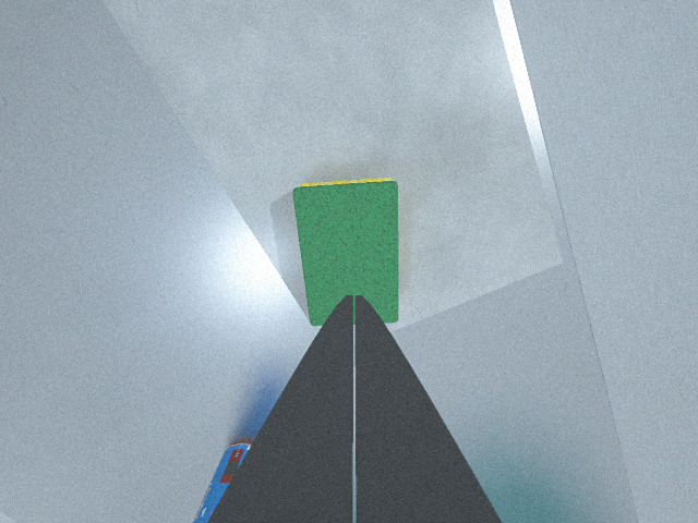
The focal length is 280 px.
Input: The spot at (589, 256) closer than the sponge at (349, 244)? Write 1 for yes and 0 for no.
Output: 0
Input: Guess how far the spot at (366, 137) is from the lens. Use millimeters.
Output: 208
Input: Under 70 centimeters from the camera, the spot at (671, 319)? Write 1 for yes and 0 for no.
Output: 0
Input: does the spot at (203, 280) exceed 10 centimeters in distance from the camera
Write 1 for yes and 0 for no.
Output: 1
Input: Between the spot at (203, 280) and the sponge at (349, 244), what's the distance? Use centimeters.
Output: 14
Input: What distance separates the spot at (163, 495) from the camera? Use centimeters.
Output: 36
